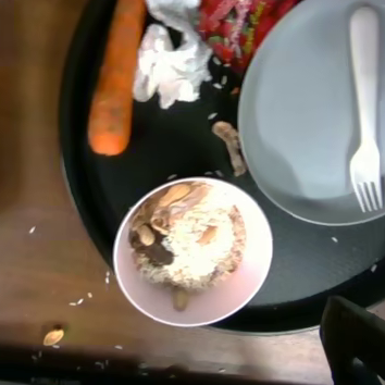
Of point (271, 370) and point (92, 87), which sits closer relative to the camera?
point (92, 87)

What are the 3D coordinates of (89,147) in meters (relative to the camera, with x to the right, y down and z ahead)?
(-0.083, -0.036, 0.277)

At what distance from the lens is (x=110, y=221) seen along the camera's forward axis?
11.74 inches

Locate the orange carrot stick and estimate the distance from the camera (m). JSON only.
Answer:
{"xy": [112, 78], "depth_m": 0.246}

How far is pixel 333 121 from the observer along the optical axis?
1.023 ft

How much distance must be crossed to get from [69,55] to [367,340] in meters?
0.246

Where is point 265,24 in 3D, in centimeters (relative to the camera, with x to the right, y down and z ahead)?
(5.6, -13.0, 28.0)

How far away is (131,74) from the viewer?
25.2cm

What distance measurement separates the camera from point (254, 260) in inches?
11.52

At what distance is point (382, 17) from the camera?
29.6cm

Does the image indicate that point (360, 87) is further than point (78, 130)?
Yes

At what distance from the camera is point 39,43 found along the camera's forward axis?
25.7cm

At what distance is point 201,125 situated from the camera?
0.963 feet

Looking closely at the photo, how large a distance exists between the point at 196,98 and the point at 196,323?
0.601 feet

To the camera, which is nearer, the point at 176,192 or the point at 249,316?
the point at 176,192

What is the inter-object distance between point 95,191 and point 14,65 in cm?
11.5

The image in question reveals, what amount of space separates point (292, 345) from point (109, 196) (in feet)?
0.800

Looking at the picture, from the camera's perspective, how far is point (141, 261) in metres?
0.290
